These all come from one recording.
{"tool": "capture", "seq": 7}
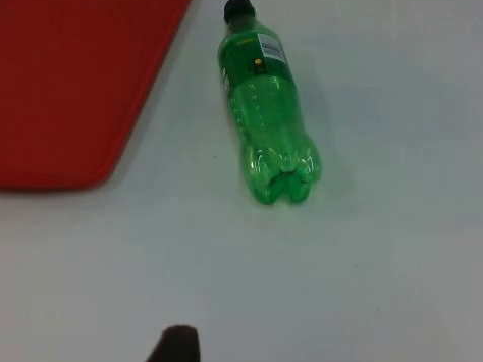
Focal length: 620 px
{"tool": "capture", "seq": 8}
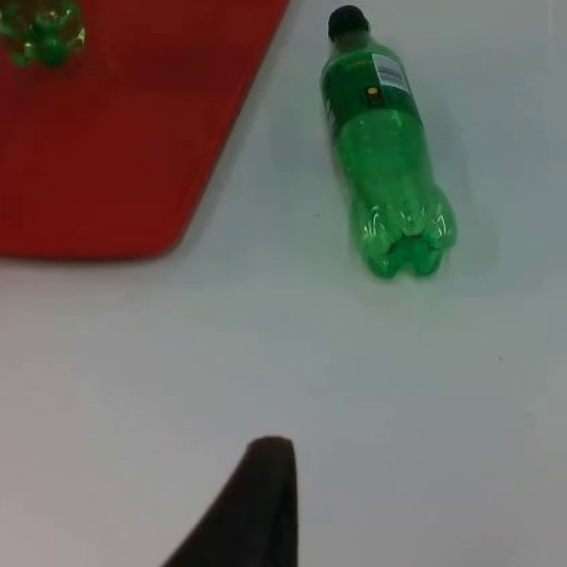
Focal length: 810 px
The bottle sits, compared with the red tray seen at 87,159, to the right in the photo.
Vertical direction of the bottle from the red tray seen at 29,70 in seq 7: down
